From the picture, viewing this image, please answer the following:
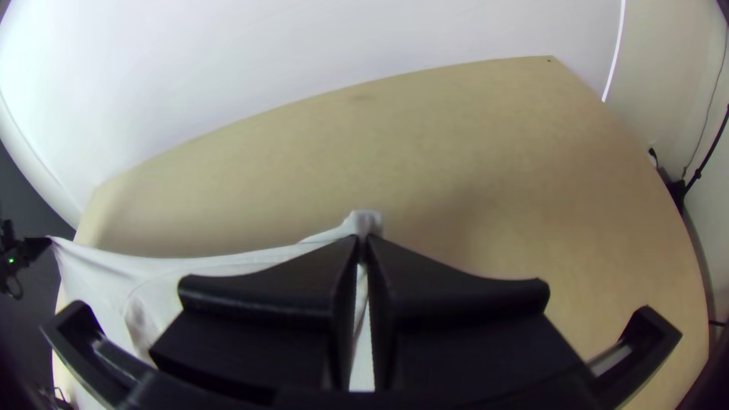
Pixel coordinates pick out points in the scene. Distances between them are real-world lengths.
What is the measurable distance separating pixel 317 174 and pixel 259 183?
0.07 metres

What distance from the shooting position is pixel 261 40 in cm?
32.0

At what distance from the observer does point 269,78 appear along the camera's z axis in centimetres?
36.8

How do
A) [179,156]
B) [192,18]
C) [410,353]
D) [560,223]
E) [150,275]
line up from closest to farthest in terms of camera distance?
[410,353]
[560,223]
[150,275]
[192,18]
[179,156]

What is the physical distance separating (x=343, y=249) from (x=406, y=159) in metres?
0.16

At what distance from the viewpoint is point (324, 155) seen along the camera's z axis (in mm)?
265

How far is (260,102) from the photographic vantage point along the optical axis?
0.40 meters

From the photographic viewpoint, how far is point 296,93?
39.0cm

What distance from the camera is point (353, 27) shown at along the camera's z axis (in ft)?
1.05

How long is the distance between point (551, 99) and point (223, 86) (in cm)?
46.6

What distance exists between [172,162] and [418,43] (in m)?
0.45

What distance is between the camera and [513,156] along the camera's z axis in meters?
0.20

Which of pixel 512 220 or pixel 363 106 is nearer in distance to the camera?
pixel 512 220

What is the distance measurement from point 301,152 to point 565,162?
26.6cm

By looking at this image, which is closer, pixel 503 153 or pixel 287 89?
pixel 503 153

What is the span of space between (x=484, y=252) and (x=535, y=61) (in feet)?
0.96

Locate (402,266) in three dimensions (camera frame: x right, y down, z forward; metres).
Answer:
(0.010, 0.024, 0.063)

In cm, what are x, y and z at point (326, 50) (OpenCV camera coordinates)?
(-5.2, -17.7, 34.4)

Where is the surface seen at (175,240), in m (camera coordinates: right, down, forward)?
(-0.224, 0.080, 0.245)

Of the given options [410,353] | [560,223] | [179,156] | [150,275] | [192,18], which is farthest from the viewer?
[179,156]

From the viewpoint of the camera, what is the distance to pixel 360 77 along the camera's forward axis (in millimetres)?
379

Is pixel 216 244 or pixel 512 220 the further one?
pixel 216 244

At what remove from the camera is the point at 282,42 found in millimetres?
327
